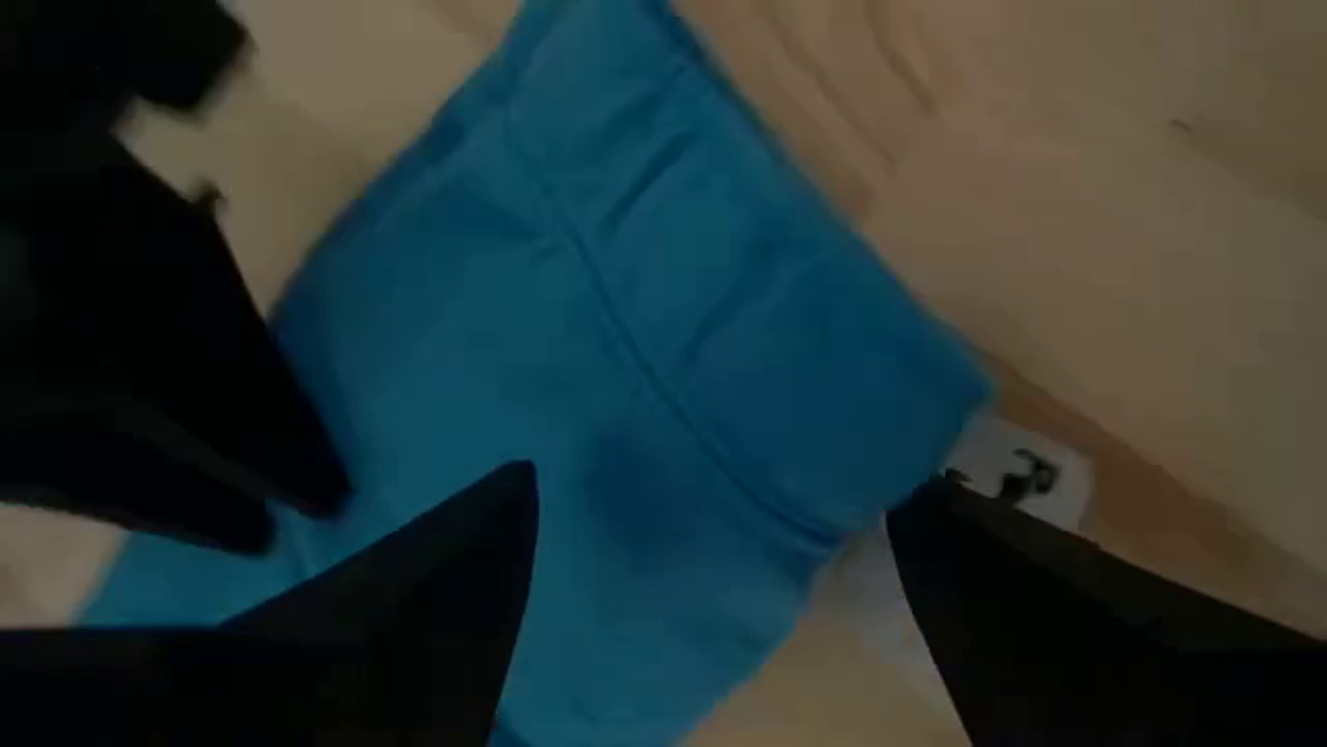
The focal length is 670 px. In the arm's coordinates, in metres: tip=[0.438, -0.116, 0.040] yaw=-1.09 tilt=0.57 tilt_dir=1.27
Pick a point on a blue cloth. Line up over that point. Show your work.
Blue cloth: at (591, 301)
Going straight down, the gripper lands at: (779, 480)
Error right in the image: about -0.041 m
Error up in the image: about 0.038 m
Image right, in the arm's axes = (cos(yaw), sin(yaw)) = (cos(-1.09), sin(-1.09)) = (0.462, -0.887)
Image up, in the arm's axes = (-sin(yaw), cos(yaw)) = (0.887, 0.462)
Move = error right * image right + error up * image up = -0.041 * (0.462, -0.887) + 0.038 * (0.887, 0.462) = (0.015, 0.054) m
Goal = tip + move = (0.438, -0.116) + (0.015, 0.054) = (0.453, -0.062) m
Distance to move = sqrt(0.015^2 + 0.054^2) = 0.056 m
Lined up before the move (within 0.02 m)? 0.056 >= 0.02, so no
